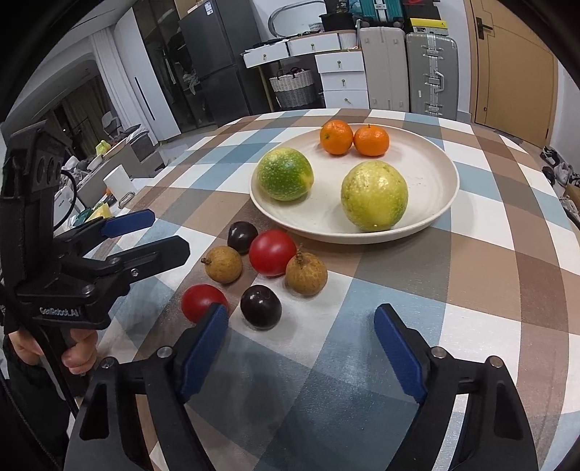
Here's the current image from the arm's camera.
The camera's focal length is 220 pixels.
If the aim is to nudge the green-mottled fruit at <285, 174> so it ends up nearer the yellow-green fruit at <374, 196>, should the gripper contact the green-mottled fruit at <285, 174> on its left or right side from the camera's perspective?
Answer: Left.
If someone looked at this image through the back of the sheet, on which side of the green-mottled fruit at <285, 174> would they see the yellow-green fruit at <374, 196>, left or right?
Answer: Left.
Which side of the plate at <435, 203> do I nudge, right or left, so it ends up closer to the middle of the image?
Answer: Right.
